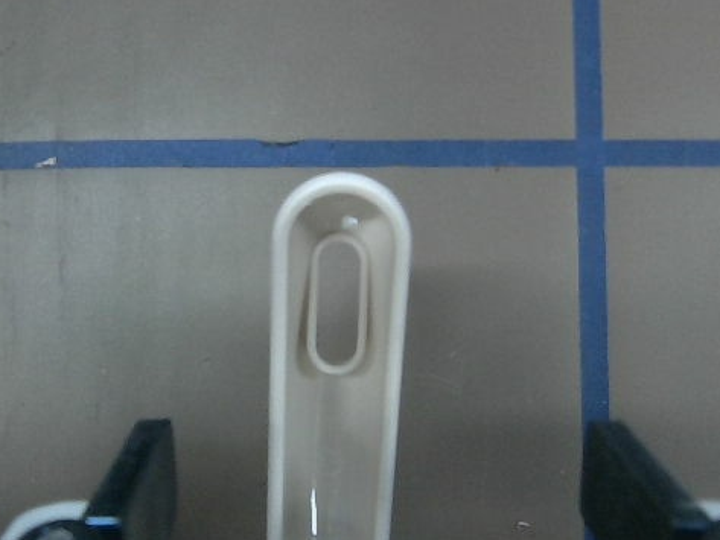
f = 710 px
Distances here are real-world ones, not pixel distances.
the point at (410, 87) → the point at (159, 486) length:
17.4 centimetres
measured distance the point at (323, 282) to the point at (615, 183):
11.0 centimetres
the point at (704, 206) to the point at (276, 145) straight line:
15.5 centimetres
depth of the point at (323, 282):
25.4 centimetres
camera depth of the point at (159, 486):
13.2 centimetres
depth at the point at (276, 145):
25.6 centimetres
